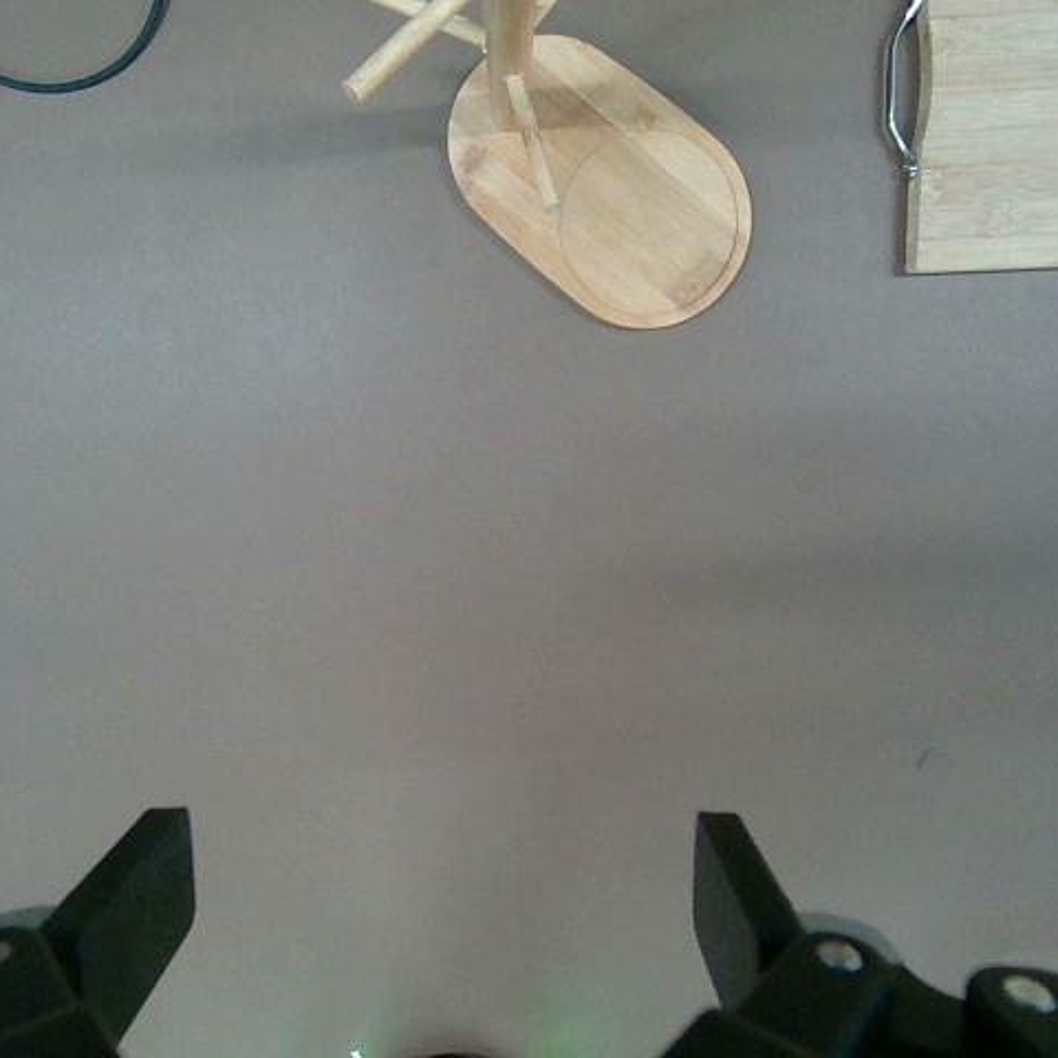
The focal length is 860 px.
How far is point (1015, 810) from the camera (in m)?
0.658
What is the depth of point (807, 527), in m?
0.618
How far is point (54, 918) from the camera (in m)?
0.117
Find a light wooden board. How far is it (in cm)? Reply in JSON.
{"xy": [644, 243], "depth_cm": 57.2}
